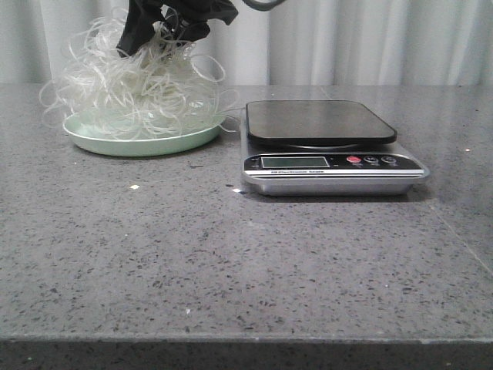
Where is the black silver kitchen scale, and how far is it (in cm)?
(313, 146), 34.0 cm
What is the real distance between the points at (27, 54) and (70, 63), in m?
0.116
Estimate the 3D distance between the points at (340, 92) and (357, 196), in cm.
56.8
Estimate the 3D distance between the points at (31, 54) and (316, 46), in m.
0.594
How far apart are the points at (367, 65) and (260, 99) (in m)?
0.246
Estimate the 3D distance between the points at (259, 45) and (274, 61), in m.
0.088
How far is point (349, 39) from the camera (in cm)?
78.4
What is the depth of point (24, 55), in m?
0.783
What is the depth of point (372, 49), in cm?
79.3
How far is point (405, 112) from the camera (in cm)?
84.8
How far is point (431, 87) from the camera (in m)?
0.819
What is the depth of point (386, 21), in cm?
72.4
